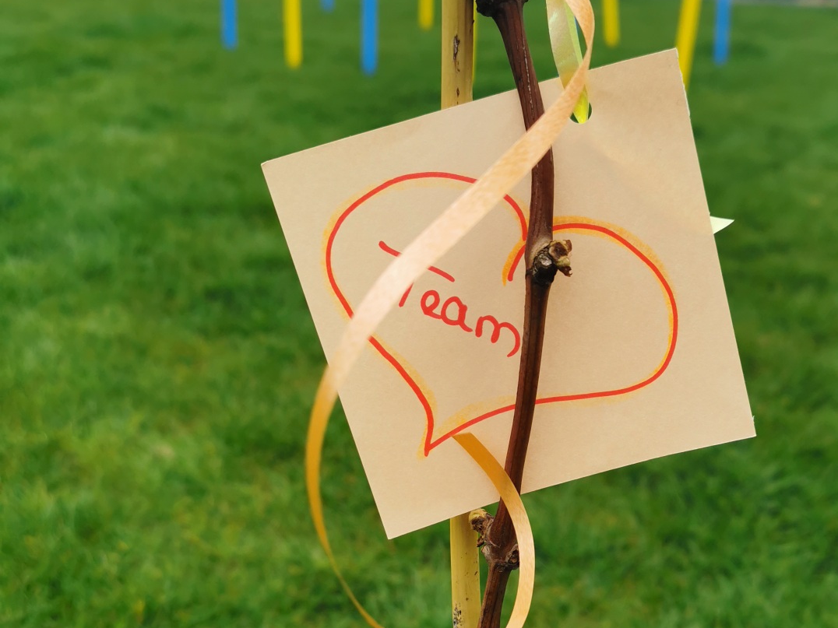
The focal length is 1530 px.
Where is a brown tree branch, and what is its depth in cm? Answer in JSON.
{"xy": [526, 398], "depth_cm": 36.4}
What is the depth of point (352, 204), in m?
0.368
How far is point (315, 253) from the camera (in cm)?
37.1
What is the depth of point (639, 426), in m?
0.389
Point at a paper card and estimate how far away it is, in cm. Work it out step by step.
Pixel: (472, 298)
Opposite edges: (310, 303), (723, 285)
Size in the image = √((723 - 310)² + (303 - 285)²) = 413 px
True size ≈ 10.2 cm
Depth = focal length · true size / size in the image = 1530 · 10.2 / 413 = 37.8 cm
